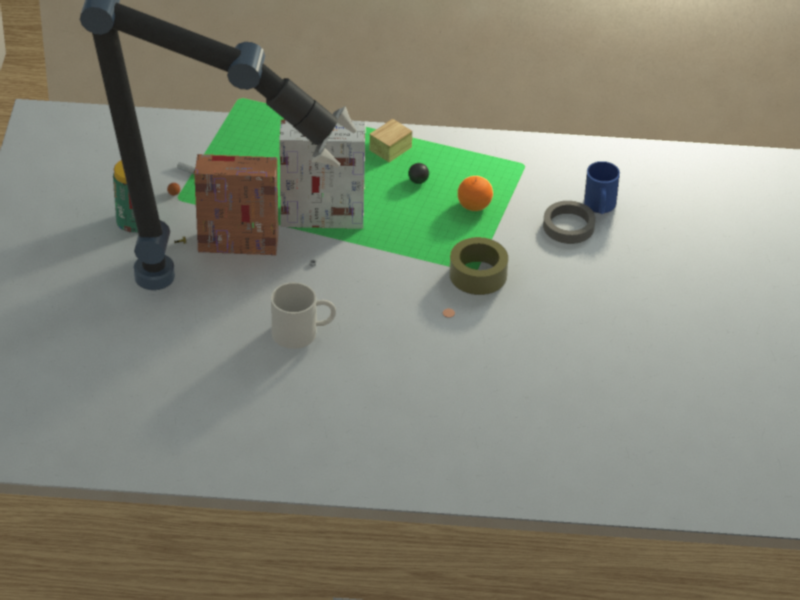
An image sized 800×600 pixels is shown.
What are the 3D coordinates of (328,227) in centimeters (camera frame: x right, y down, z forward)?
(-13.9, -14.1, 471.6)

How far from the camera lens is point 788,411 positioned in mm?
4387

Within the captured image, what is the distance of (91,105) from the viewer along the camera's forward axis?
4.974 m

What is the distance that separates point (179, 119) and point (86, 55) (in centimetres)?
46.5

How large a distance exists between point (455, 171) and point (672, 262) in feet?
1.598

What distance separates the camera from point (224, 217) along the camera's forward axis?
180.86 inches

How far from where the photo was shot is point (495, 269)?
15.000ft

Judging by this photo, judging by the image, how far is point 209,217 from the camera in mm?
4595

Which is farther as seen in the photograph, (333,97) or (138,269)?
(333,97)

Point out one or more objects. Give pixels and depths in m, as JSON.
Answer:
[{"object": "mug", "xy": [602, 186], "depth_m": 4.720}, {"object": "box", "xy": [322, 183], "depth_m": 4.638}]

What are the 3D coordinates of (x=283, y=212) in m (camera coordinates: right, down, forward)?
(-0.225, -0.169, 4.690)

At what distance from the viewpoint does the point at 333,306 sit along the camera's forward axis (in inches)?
175.69

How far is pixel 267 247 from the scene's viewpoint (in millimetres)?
4643

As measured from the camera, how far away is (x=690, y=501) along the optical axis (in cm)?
422.4

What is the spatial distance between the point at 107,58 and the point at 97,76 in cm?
114.2

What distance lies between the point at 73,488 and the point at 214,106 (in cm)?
140.2

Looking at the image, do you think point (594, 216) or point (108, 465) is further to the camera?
point (594, 216)

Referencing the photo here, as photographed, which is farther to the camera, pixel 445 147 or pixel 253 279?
pixel 445 147
